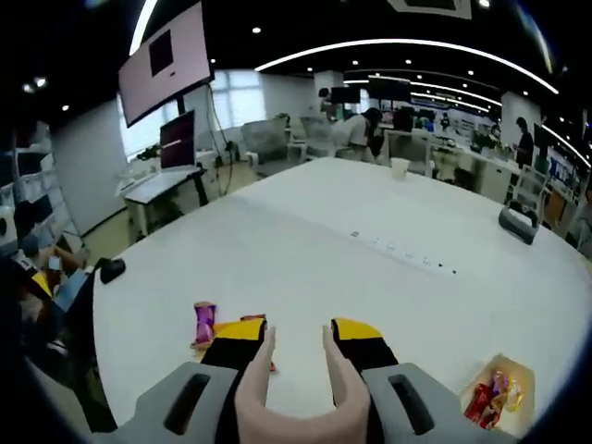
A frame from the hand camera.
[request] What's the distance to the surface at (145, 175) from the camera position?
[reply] Looking through the camera, the surface at (145, 175) is about 153.2 centimeters away.
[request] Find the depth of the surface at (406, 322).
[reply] The z-distance from the camera to the surface at (406, 322) is 22.7 centimeters.
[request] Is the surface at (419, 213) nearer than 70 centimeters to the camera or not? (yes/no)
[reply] Yes
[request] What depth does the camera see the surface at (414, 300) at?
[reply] The depth of the surface at (414, 300) is 25.6 centimeters.
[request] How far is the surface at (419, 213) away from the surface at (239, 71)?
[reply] The surface at (239, 71) lies at a distance from the surface at (419, 213) of about 551.2 centimeters.
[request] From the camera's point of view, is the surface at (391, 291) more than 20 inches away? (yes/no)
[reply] No
